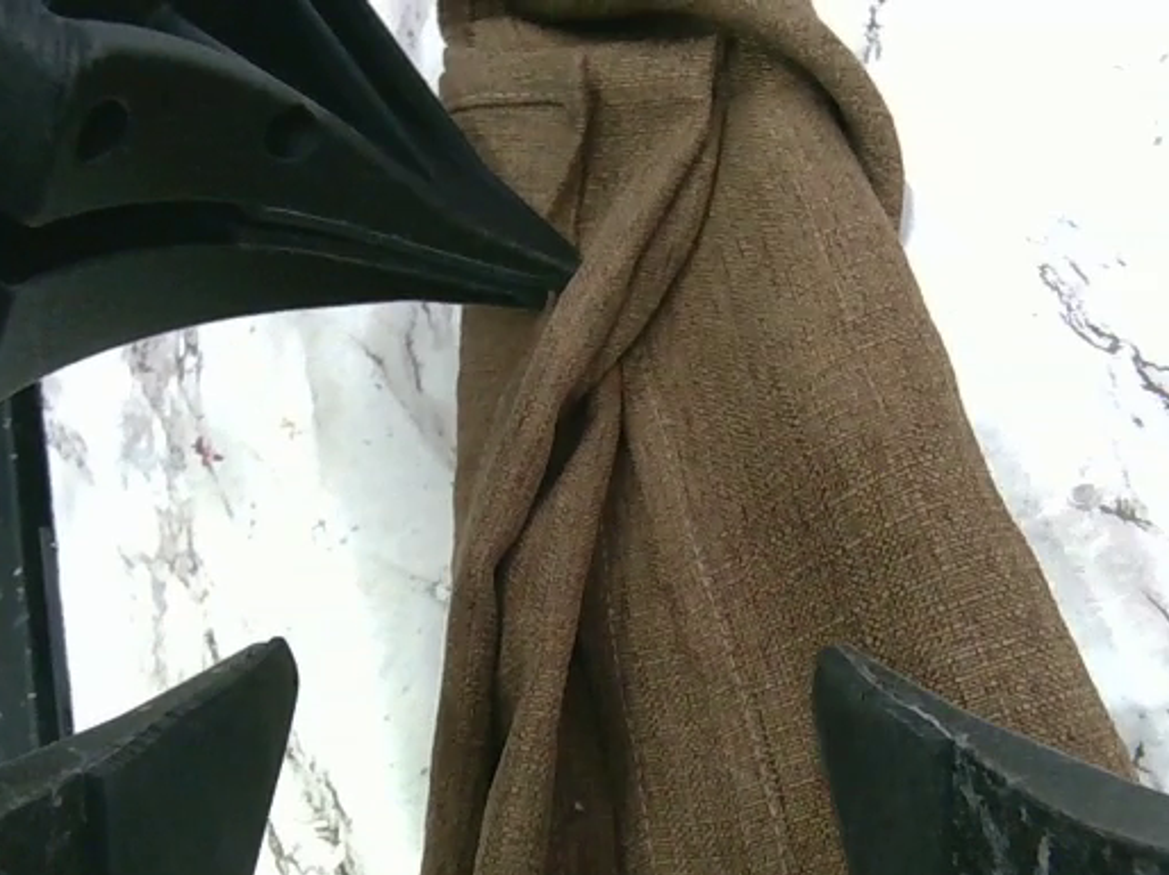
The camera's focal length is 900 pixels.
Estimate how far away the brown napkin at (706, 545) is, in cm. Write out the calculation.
Actual span ≈ 10.2 cm
Edges: (456, 545), (1024, 545)
Apparent span = 1024 - 456 = 568 px
Depth = focal length · actual span / apparent span = 900 · 10.2 / 568 = 16.2 cm
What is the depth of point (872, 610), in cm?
15.2
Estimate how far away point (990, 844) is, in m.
0.083
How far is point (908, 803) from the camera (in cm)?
10.4
